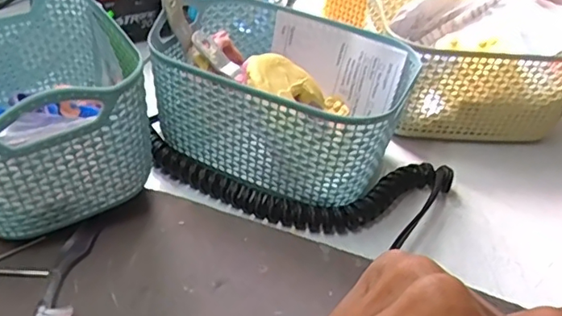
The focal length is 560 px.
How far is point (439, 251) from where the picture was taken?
13.94 inches

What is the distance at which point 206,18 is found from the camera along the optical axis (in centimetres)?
41.6

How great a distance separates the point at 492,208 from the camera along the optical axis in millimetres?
392

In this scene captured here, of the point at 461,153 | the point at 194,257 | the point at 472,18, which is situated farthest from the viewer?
the point at 472,18

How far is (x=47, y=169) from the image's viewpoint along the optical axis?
0.911 ft

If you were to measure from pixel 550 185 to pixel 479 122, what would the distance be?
0.07 meters

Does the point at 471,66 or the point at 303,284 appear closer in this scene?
the point at 303,284

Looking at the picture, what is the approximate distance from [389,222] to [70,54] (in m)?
0.26

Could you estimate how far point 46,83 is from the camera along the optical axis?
0.41 metres

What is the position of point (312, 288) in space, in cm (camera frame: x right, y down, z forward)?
(1.7, 7.4, 31.5)

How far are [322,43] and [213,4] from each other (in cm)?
8.7

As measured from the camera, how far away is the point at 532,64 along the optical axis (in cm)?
40.2

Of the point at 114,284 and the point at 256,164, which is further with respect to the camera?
the point at 256,164

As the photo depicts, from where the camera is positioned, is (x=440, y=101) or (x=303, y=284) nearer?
(x=303, y=284)

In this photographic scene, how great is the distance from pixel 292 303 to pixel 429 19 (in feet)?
0.98

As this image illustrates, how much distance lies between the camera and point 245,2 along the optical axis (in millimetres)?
416

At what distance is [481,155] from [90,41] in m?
0.31

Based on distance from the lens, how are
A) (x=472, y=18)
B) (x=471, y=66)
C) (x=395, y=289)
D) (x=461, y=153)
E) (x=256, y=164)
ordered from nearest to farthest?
(x=395, y=289) → (x=256, y=164) → (x=471, y=66) → (x=461, y=153) → (x=472, y=18)

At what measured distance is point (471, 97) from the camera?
16.46 inches

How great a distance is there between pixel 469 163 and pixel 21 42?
343 millimetres

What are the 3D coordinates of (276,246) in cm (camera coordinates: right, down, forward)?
(-0.3, 5.3, 33.6)

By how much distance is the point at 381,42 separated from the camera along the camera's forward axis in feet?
1.28

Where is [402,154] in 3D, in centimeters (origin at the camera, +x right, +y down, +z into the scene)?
(9.2, -0.3, 43.0)
